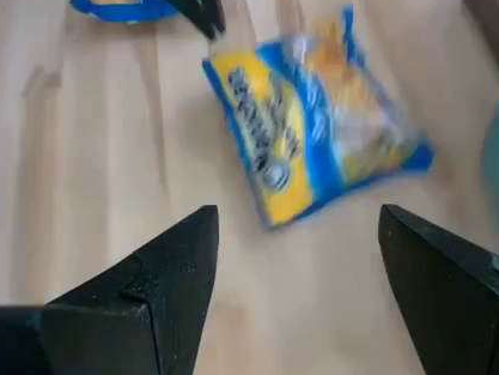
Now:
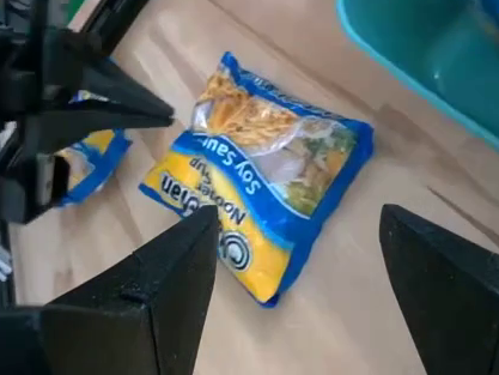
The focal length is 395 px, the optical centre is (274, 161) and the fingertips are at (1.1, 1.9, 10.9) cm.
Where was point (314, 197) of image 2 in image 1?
[361, 172]
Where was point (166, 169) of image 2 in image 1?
[243, 65]
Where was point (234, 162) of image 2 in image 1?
[316, 103]
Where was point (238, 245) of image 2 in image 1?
[281, 168]
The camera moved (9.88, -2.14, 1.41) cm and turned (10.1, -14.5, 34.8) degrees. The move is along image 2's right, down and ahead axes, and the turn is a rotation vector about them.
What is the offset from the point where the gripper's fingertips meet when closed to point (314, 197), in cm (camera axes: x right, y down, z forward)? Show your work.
Match in image 1: (361, 172)
Lens distortion: small
With the camera's turn undone = (361, 172) rotated by (-10.1, 14.5, -34.8) degrees = (481, 154)
Shift in x = 481 - 314 = 167 px
Pixels from centre = 481 - 274 = 207 px
Depth = (focal length * move right - pixels from centre * move ahead) / shift = (395 * 9.88 - 207 * 1.41) / 167 = (3902.6 - 291.87) / 167 = 3610.73 / 167 = 21.6 cm
Right of the camera = (x - centre x) * depth / focal length = (314 - 274) * 21.6 / 395 = 2.2 cm
Down from the camera = (y - centre y) * depth / focal length = (197 - 161) * 21.6 / 395 = 2.0 cm
Offset = (right, down, depth) - fingertips = (2.2, 2.0, 21.6) - (1.1, 1.9, 10.9) = (1.1, 0.1, 10.7) cm
Would closing now pinch that exact spot? no
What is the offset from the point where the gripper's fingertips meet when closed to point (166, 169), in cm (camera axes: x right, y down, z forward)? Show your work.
Match in image 1: (243, 65)
Lens distortion: small
With the camera's turn undone = (243, 65) rotated by (-10.1, 14.5, -34.8) degrees = (309, 137)
Shift in x = 309 - 166 = 143 px
Pixels from centre = 309 - 274 = 35 px
Depth = (focal length * move right - pixels from centre * move ahead) / shift = (395 * 9.88 - 35 * 1.41) / 143 = (3902.6 - 49.35) / 143 = 3853.25 / 143 = 26.9 cm
Right of the camera = (x - centre x) * depth / focal length = (166 - 274) * 26.9 / 395 = -7.4 cm
Down from the camera = (y - centre y) * depth / focal length = (169 - 161) * 26.9 / 395 = 0.5 cm
Offset = (right, down, depth) - fingertips = (-7.4, 0.5, 26.9) - (1.1, 1.9, 10.9) = (-8.5, -1.4, 16.0) cm
Would closing now pinch that exact spot? no
